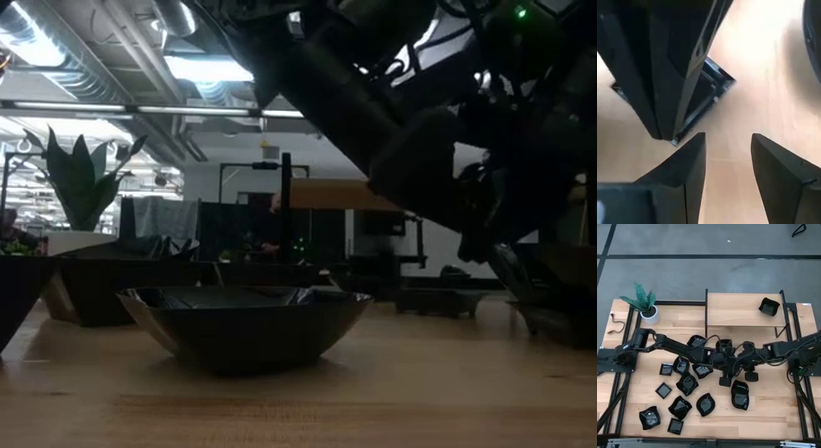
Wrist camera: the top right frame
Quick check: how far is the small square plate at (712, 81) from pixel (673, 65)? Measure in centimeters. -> 9.2 cm.
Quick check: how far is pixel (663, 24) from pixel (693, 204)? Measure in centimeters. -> 6.0 cm.
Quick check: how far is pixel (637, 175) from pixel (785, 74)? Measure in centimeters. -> 14.7 cm.
